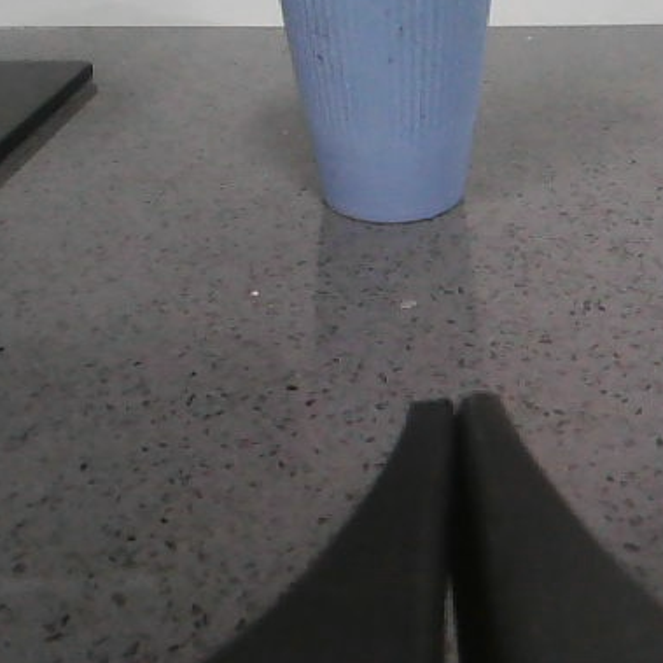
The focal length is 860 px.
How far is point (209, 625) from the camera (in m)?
0.172
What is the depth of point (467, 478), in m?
0.091
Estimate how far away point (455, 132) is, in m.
0.310
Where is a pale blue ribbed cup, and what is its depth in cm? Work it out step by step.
Position in the image: (385, 56)
Edges: (291, 58), (483, 58)
Size in pixels = 483 - 291 = 192 px
Real size ≈ 6.7 cm
Depth = focal length * real size / size in pixels = 860 * 6.7 / 192 = 30.0 cm
